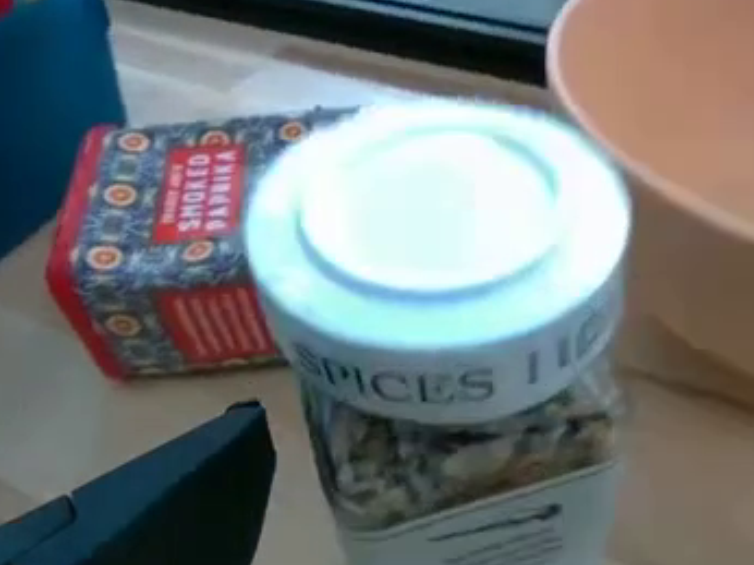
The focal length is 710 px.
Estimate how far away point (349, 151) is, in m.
0.091
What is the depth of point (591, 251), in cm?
7.8
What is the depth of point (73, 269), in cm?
16.8
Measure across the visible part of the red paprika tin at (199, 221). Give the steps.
Actual size ~ 7.2 cm
Edges: (191, 123), (213, 368)
Apparent size = sqrt((213 - 191)**2 + (368 - 123)**2) = 246 px
